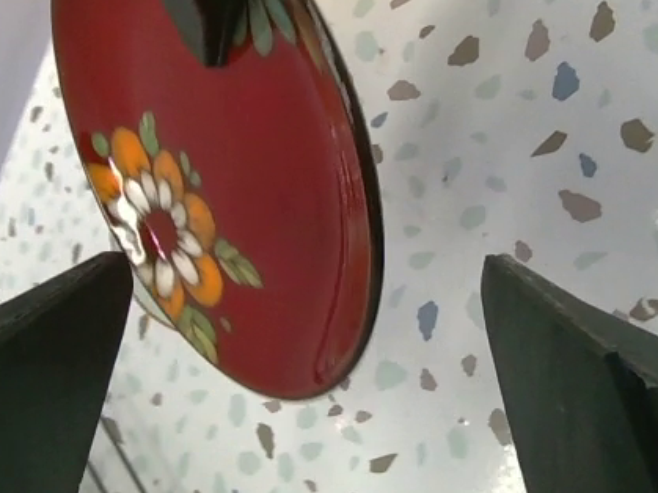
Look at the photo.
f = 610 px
Is the red plate at pixel (231, 175) inside 1 inch of the manipulator's finger tips?
=> No.
